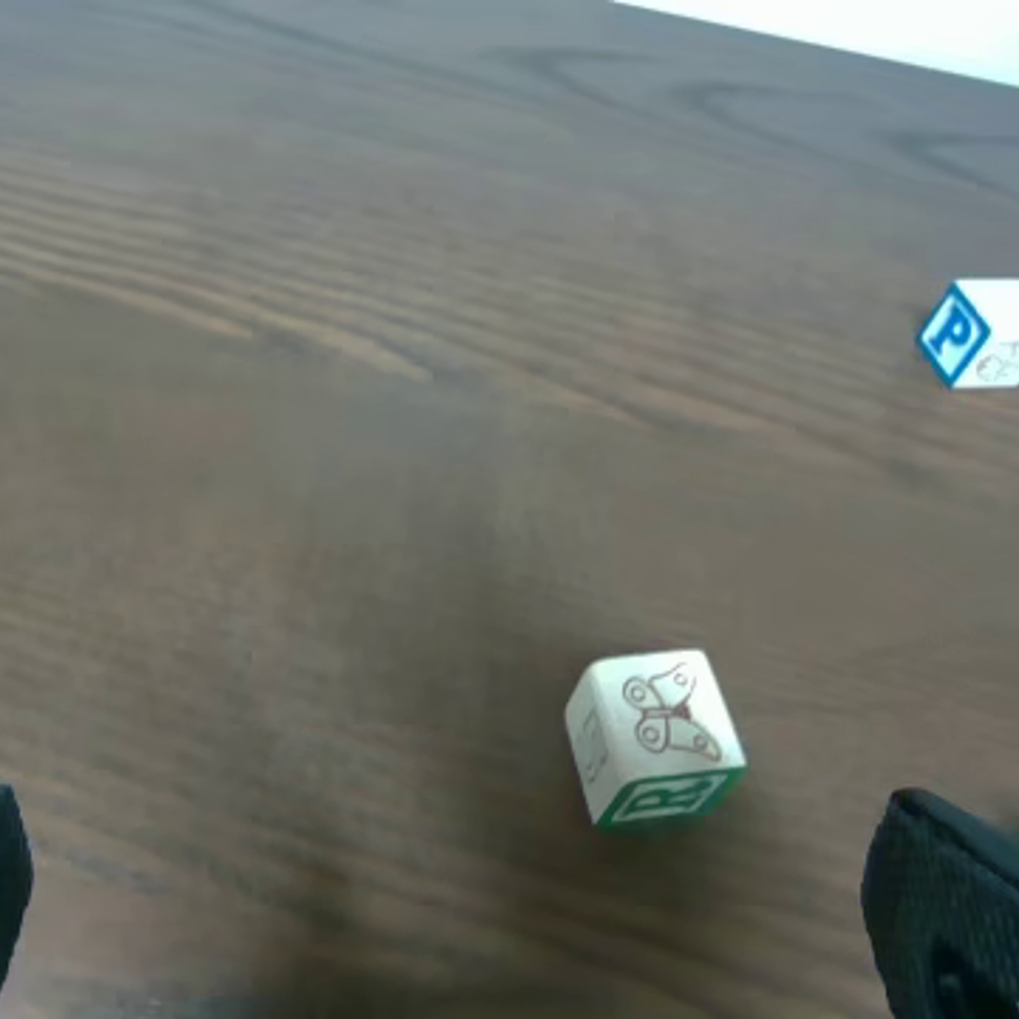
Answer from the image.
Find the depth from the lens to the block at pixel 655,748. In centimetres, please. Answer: About 20 centimetres
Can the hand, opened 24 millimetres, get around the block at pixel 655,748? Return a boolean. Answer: False
